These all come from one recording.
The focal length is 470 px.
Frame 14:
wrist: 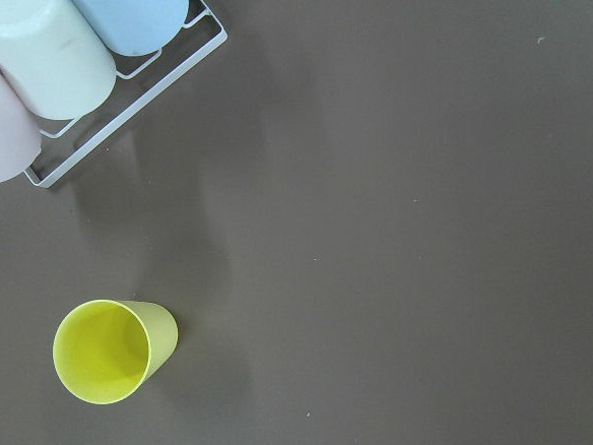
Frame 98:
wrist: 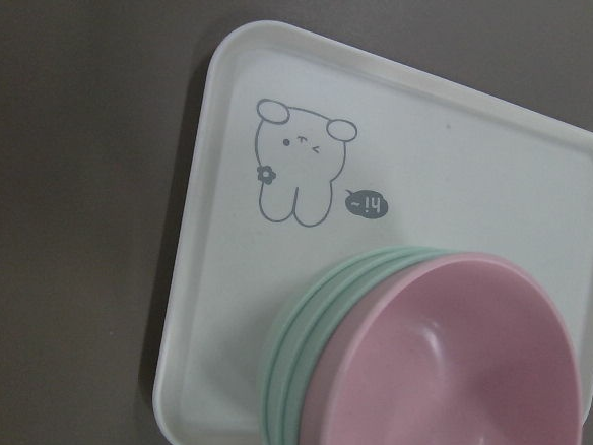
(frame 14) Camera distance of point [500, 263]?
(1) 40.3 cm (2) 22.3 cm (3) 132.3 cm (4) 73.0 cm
1
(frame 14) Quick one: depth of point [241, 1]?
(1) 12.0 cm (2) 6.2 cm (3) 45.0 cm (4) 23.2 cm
3
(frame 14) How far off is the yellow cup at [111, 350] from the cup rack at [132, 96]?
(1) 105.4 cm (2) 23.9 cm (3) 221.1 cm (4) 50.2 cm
2
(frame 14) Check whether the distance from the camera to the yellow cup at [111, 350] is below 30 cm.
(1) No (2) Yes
1
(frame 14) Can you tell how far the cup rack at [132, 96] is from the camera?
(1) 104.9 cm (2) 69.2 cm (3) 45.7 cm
3
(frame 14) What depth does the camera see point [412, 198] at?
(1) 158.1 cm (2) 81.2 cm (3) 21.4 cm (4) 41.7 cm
4
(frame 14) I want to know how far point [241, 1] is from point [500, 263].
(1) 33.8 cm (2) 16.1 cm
1
